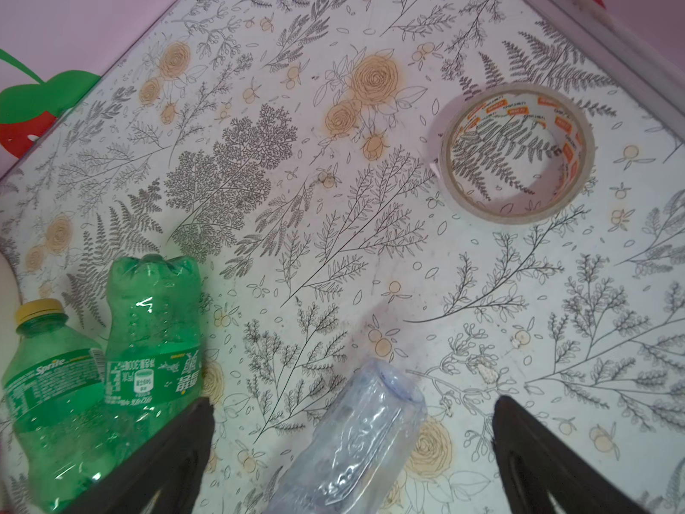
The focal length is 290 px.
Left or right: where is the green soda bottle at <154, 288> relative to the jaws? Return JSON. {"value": "left"}
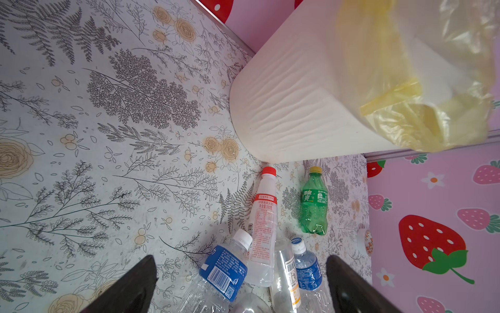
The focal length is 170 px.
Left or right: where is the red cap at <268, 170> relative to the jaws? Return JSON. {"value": "right"}
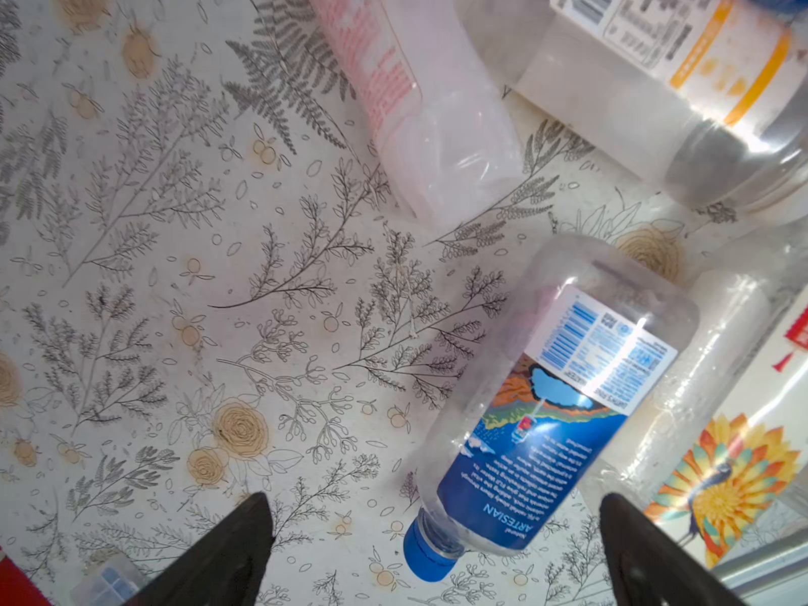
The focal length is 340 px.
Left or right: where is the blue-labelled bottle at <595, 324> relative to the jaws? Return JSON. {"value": "right"}
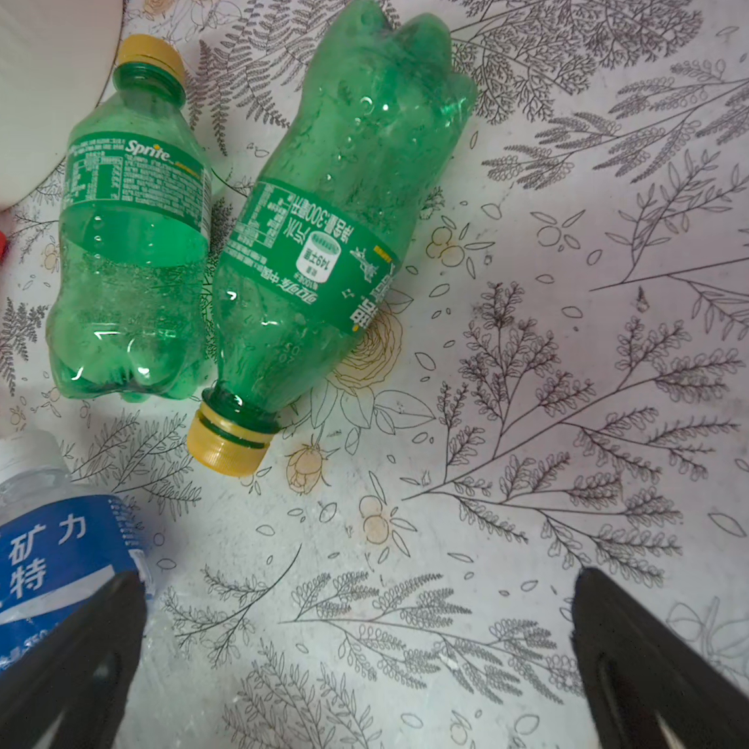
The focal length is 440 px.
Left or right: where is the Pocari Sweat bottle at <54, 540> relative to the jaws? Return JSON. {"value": "left"}
